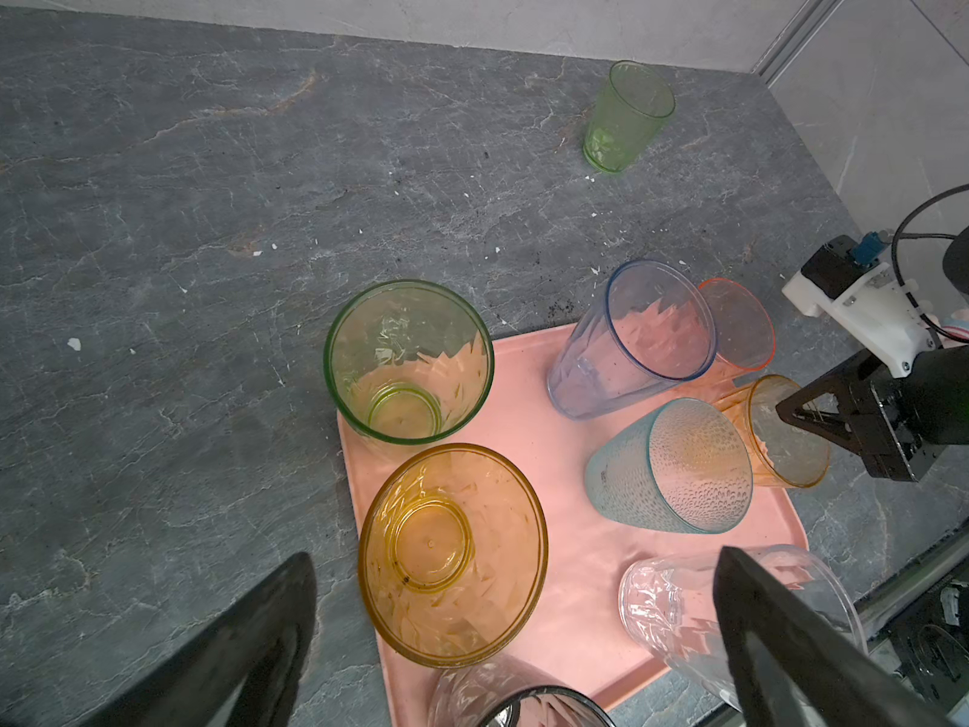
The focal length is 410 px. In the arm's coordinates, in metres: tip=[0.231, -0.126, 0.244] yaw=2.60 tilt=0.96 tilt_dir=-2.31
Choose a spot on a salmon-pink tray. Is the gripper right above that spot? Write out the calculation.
Salmon-pink tray: at (573, 640)
Going straight down, the gripper lands at: (427, 569)
Error right in the picture ≈ 0.113 m
Error up in the picture ≈ -0.045 m
Picture right, in the arm's axes = (cos(yaw), sin(yaw)) = (cos(2.60), sin(2.60)) = (-0.857, 0.516)
Picture up, in the arm's axes = (-sin(yaw), cos(yaw)) = (-0.516, -0.857)
Move = error right × picture right + error up × picture up = 0.113 × (-0.857, 0.516) + (-0.045) × (-0.516, -0.857) = (-0.074, 0.097) m
New position = tip + move = (0.231, -0.126) + (-0.074, 0.097) = (0.157, -0.029) m
Length of the move = √((-0.074)² + 0.097²) = 0.122 m
Lined up (within 0.02 m)? 0.122 ≥ 0.02, so no
